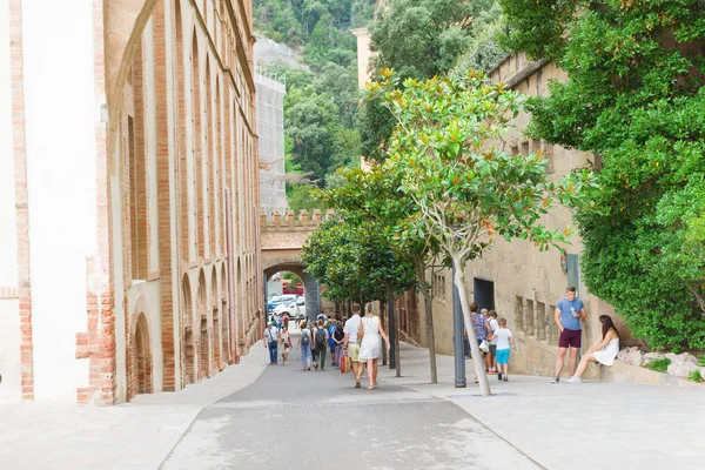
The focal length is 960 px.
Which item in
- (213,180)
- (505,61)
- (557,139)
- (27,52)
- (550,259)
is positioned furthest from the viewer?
(213,180)

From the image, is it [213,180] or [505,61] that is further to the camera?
[213,180]

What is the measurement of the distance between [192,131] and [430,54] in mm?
19013

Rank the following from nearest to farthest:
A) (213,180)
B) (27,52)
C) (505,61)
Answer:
1. (27,52)
2. (505,61)
3. (213,180)

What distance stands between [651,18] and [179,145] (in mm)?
11235

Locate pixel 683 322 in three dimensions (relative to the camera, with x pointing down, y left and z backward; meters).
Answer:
(1.33, -5.04, -14.63)

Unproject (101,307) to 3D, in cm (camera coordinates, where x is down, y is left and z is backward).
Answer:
(99, 344, -1317)

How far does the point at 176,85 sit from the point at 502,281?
31.1 feet

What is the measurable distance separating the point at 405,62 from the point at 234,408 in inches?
1192

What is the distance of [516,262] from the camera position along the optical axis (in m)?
22.8

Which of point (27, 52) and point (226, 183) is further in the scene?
point (226, 183)

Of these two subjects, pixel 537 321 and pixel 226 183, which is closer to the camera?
pixel 537 321

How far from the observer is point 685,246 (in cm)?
1308

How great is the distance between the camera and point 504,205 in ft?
46.2

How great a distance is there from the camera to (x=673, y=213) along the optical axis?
13172 millimetres

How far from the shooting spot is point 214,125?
3119 cm

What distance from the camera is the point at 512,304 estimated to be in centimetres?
2319

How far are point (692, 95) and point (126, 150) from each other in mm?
9139

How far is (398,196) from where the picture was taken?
71.7 ft

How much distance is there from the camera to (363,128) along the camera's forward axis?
41.1 metres

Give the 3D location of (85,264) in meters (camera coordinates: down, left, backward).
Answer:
(0.41, 3.68, -13.20)

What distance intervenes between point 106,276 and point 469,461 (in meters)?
6.35

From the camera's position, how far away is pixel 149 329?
58.1 feet
